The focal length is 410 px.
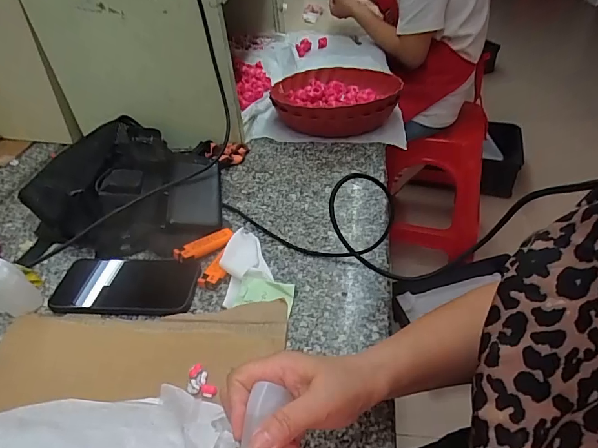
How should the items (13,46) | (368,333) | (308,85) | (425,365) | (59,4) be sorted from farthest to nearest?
(308,85), (13,46), (59,4), (368,333), (425,365)

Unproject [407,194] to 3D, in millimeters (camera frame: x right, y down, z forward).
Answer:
(466, -127, 1750)

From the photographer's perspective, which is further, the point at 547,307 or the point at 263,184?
the point at 263,184

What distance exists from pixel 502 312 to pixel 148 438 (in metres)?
0.302

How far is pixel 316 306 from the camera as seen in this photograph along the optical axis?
1.544 feet

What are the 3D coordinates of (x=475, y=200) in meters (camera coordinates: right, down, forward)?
(0.604, -0.082, 1.393)

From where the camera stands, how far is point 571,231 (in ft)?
0.933

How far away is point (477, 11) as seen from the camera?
41.12 inches

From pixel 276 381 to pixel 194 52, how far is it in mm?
591

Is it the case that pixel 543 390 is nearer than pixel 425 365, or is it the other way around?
pixel 543 390

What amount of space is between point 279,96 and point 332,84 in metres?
0.116

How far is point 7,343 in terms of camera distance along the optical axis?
45.1 cm

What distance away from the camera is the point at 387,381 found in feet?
1.056

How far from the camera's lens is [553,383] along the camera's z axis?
24.3 centimetres

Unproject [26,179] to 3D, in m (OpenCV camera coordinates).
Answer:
(-0.469, -0.077, 0.721)

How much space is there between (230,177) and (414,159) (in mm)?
778

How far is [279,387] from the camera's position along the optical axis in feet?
0.963

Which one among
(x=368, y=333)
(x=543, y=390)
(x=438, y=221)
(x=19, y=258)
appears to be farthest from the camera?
(x=438, y=221)

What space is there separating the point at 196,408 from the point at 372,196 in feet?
1.272

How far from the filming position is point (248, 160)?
2.362 feet

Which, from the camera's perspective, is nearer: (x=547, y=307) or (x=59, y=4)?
(x=547, y=307)

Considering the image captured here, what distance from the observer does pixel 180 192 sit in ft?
1.915

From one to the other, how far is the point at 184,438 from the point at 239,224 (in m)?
0.304
